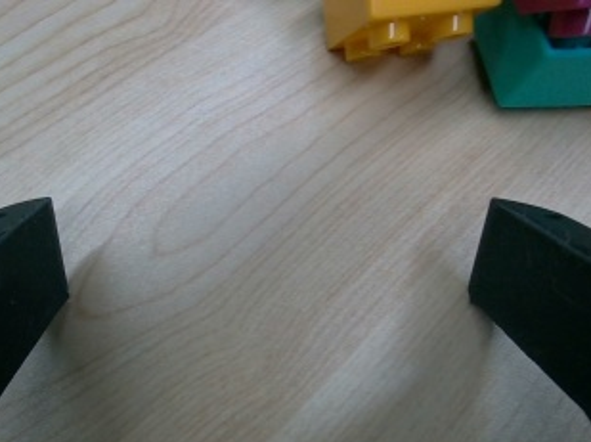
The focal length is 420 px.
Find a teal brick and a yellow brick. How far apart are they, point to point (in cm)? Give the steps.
Teal brick: pixel (555, 66), depth ≈ 9.7 cm
Yellow brick: pixel (396, 23), depth ≈ 9.5 cm
Difference across the image ≈ 3.9 cm
Depth difference = 9.7 - 9.5 = 0.2 cm
Total distance = √(difference across the image² + depth difference²) = √(3.9² + 0.2²) = 3.9 cm
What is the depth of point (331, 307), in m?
0.094
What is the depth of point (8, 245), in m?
0.066
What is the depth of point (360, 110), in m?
0.114
